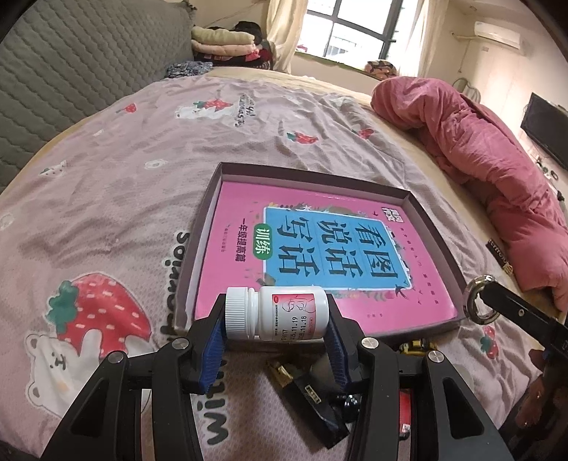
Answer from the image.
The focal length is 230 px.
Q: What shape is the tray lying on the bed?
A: The tray is rectangular with rounded corners.
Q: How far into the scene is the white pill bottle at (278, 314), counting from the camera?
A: 0.094 m
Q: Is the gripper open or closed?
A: Closed on a white bottle
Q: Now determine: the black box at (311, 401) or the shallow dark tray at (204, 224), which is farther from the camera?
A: The shallow dark tray
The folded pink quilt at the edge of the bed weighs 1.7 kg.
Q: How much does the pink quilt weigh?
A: The pink quilt weighs 1.7 kg.
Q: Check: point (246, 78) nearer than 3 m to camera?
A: Yes
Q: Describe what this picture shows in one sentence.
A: A gripper holds a white bottle in front of a shallow dark-walled tray with a pink and blue inside, on a bed with a strawberry-print sheet.
